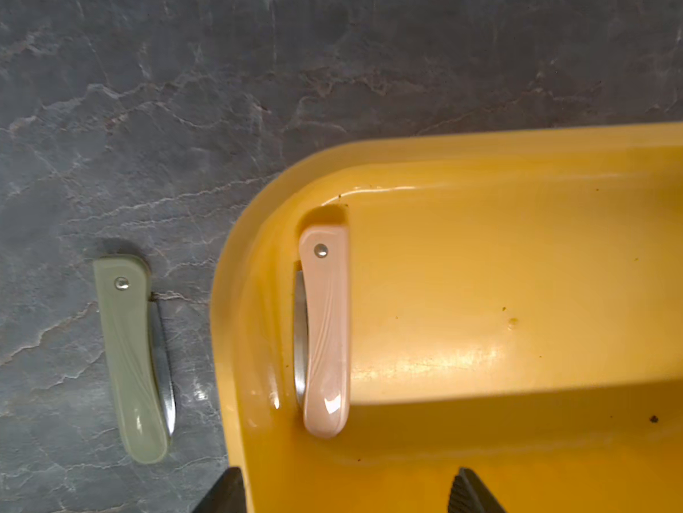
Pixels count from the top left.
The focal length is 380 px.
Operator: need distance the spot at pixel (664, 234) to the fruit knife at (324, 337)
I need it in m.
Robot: roughly 0.161 m
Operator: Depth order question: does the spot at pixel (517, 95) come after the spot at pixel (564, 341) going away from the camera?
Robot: no
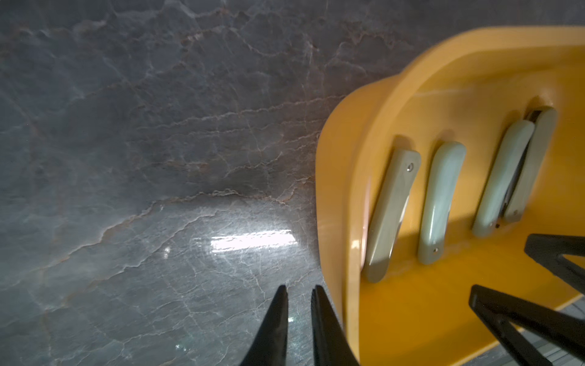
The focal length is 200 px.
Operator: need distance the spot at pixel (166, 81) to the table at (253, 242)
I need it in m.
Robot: roughly 0.095 m
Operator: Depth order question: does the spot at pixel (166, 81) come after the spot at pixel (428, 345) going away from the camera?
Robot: no
